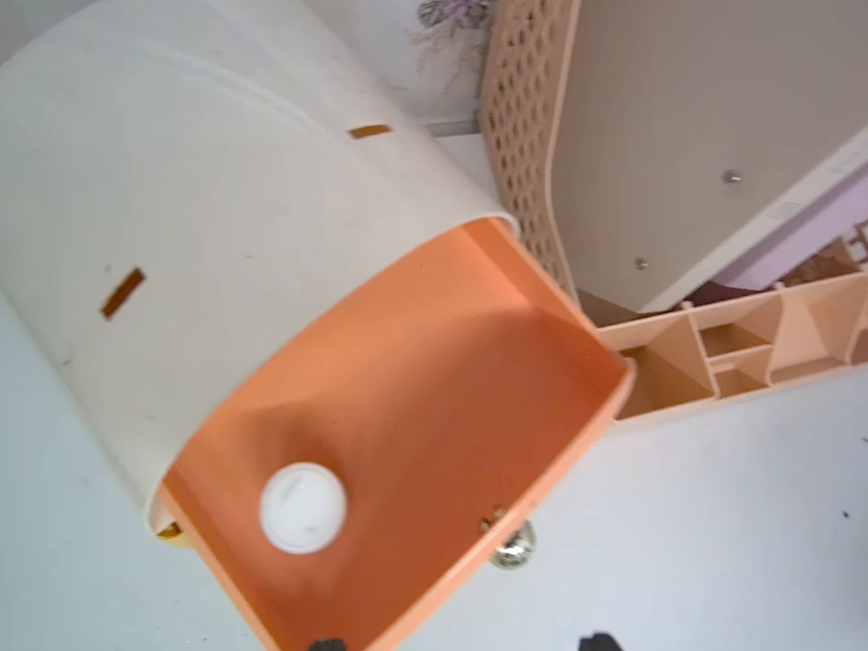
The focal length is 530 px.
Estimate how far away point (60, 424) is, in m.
0.403
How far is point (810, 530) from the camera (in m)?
0.453
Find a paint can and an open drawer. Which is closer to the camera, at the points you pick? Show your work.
Paint can: at (301, 508), depth ≈ 20.8 cm
Open drawer: at (455, 387), depth ≈ 26.4 cm
Comparison: 20.8 < 26.4
Closer: paint can
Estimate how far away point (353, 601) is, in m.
0.222
